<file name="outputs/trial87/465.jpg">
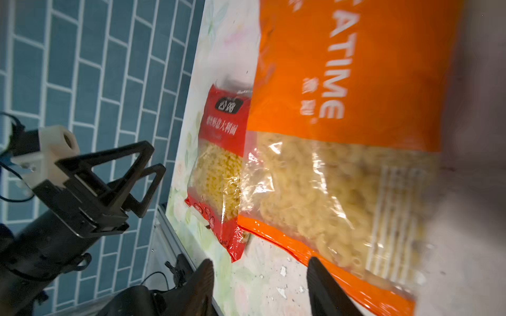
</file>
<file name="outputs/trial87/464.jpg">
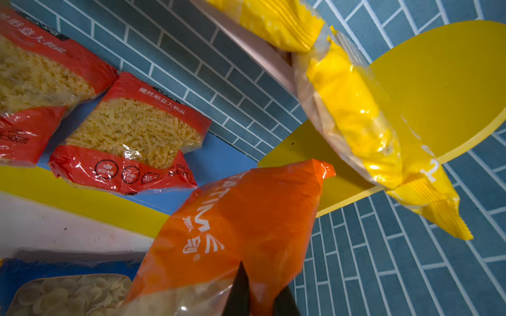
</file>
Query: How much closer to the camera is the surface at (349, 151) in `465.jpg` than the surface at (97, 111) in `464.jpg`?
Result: 4.3 inches
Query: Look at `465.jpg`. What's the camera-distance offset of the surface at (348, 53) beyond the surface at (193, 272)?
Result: around 1.6 inches
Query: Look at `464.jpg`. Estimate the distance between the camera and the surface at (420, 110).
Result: around 7.9 inches
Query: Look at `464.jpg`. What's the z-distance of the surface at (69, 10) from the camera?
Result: around 14.5 inches
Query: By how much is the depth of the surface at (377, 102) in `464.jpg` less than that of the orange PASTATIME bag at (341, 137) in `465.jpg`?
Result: 1.9 inches
